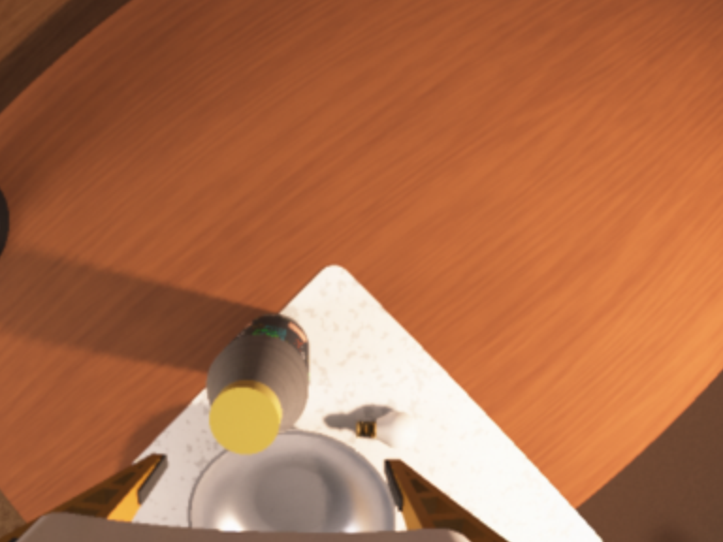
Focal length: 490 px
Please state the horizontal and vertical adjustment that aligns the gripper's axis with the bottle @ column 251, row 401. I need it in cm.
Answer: left 1.2; up 0.9
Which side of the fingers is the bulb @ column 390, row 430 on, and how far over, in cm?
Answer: right 7.1
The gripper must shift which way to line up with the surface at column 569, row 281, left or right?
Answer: right
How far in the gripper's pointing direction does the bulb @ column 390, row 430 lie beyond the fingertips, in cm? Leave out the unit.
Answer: 18.5
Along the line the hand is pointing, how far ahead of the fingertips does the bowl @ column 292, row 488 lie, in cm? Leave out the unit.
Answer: 20.9
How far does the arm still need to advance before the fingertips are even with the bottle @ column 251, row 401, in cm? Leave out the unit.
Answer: 4.5
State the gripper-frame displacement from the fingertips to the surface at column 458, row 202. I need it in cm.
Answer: right 12.5; up 11.3; forward 20.9
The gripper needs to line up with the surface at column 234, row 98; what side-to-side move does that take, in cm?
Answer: left 4.4
